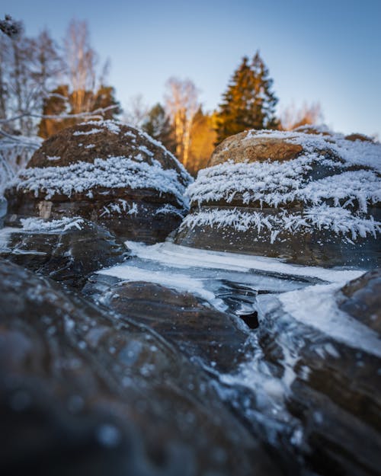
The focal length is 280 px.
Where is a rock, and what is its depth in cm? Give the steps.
Position in the image: (103, 181)
Edges: (19, 175), (184, 187)
Size in pixels = sqrt((184 - 19)^2 + (187 - 175)^2) = 165 px
True size ≈ 65.0 cm
Distance from the camera = focal length * true size / size in pixels = 280 * 65.0 / 165 = 110.3 cm
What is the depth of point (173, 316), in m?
0.51
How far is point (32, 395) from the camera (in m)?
0.29
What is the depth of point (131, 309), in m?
0.53
